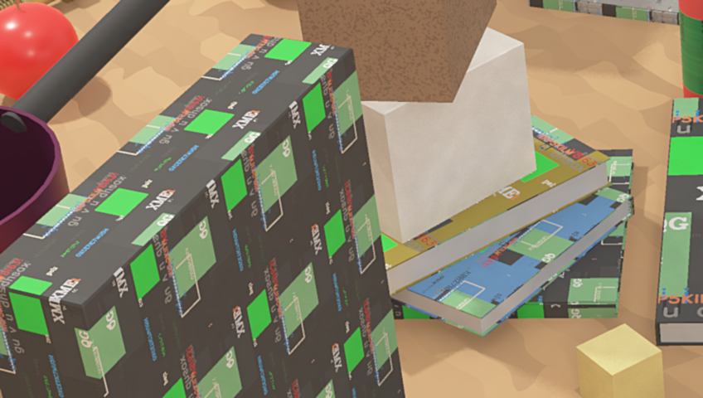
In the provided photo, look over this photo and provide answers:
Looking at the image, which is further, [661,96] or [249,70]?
[661,96]

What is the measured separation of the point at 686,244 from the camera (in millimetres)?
1144

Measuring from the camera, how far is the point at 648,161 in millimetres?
1252

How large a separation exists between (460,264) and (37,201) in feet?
0.772

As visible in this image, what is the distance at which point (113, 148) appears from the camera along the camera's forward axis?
1354mm

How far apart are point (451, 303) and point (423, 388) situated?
0.051 metres

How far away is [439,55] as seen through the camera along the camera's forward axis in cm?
107.4

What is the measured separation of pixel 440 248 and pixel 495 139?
70mm

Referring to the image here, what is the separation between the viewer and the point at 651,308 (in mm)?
1124

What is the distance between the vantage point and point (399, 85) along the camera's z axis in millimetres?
1091

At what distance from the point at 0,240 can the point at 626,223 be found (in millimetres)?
360

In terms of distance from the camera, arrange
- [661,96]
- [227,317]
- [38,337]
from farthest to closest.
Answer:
[661,96]
[227,317]
[38,337]

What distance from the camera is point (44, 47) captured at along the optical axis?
1.387 m

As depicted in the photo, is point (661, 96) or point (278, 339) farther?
point (661, 96)

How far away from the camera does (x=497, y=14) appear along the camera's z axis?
4.729ft

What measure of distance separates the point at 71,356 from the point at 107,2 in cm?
85.1

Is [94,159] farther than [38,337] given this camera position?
Yes

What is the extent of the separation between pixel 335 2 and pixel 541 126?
0.657 ft

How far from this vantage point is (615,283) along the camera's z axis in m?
1.130

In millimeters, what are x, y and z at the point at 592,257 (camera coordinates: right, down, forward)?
(135, 33, 1155)

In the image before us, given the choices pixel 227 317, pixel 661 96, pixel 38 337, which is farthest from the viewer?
pixel 661 96

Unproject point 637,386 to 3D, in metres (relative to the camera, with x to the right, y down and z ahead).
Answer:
(0.145, 0.095, 1.042)

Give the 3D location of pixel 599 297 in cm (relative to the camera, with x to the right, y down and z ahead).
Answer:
(13.5, 5.4, 112.2)
